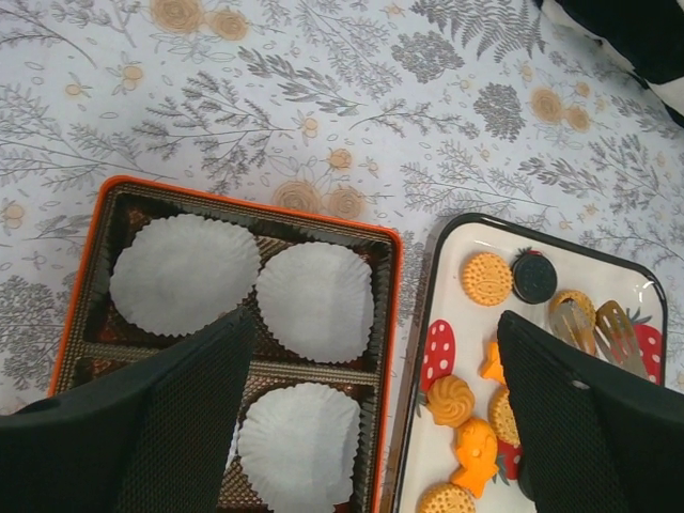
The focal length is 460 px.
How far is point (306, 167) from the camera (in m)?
0.381
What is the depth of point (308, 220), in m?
0.328
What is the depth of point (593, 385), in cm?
8.7
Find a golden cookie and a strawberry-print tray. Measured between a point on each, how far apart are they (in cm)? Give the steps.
Golden cookie: at (486, 278), depth ≈ 40.5 cm
Strawberry-print tray: at (459, 325), depth ≈ 40.1 cm
Gap across the image ≈ 4.8 cm
Depth gap = 40.5 - 40.1 = 0.4 cm
Straight-line distance = sqrt(gap across the image^2 + depth gap^2) = sqrt(4.8^2 + 0.4^2) = 4.8 cm
